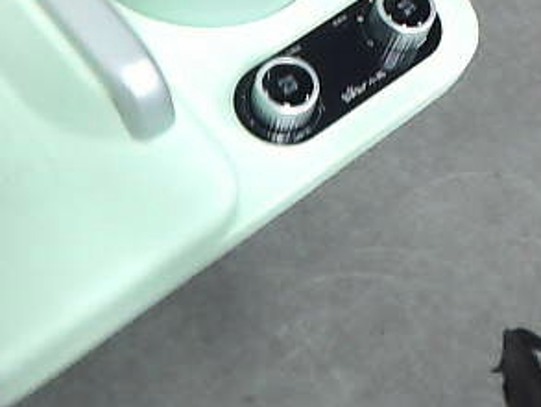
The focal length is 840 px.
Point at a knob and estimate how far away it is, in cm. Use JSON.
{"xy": [283, 100], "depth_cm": 42.1}
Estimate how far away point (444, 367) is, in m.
0.450
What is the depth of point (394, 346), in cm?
45.2
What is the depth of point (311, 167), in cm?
42.7
